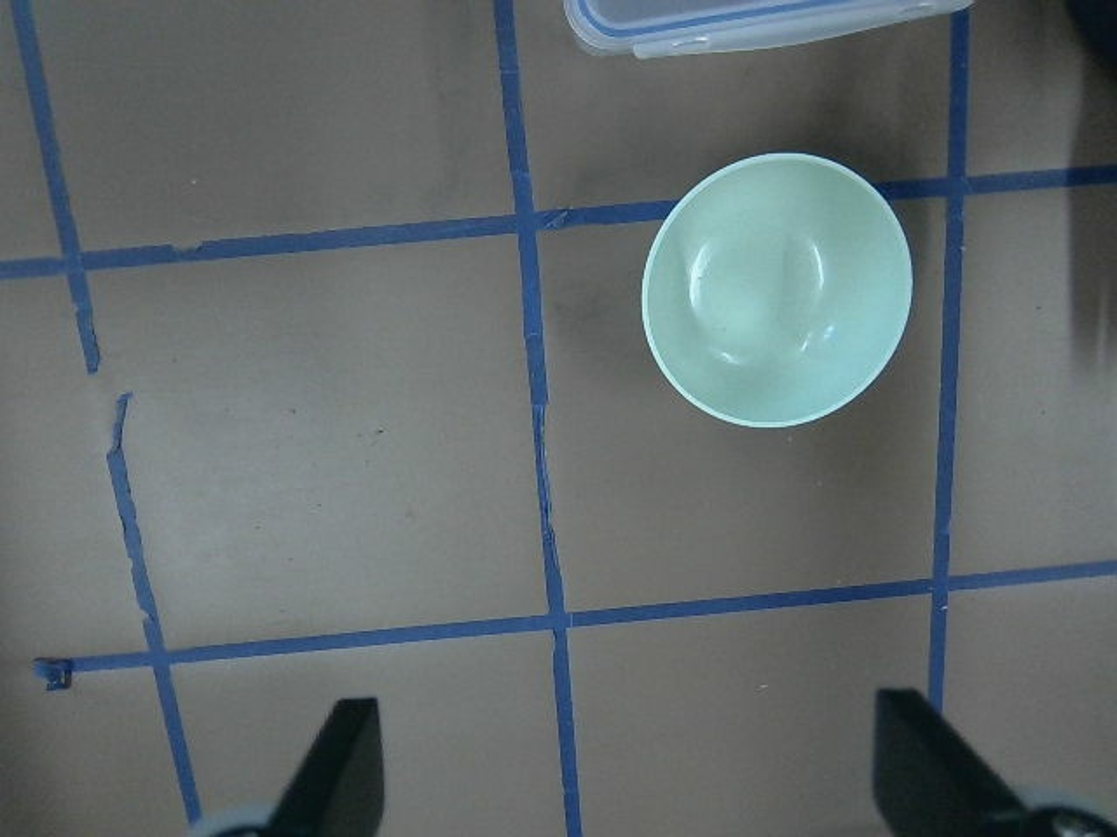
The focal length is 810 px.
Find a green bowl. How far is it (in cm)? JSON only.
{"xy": [777, 271], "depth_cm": 45.1}
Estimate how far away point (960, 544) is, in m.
0.501
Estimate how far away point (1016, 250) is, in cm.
45.9
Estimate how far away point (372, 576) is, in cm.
49.2
